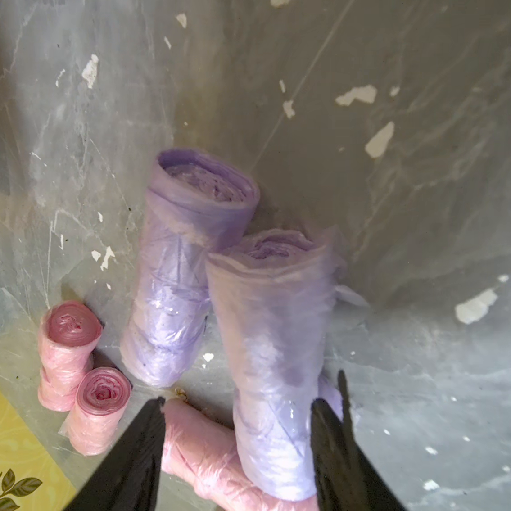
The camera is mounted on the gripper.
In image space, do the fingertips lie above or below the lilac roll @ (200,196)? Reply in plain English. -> The fingertips appear below the lilac roll @ (200,196) in the photo.
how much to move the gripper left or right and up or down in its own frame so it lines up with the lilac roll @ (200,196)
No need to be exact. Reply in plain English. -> The alignment correction needed for the lilac roll @ (200,196) in the gripper's frame is 1 centimetre to the left and 6 centimetres up.
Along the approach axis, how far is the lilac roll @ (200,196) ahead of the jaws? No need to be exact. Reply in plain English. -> The gripper's remaining advance to be level with the lilac roll @ (200,196) is 3 centimetres.
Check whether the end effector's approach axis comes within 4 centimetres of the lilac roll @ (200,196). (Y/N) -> N
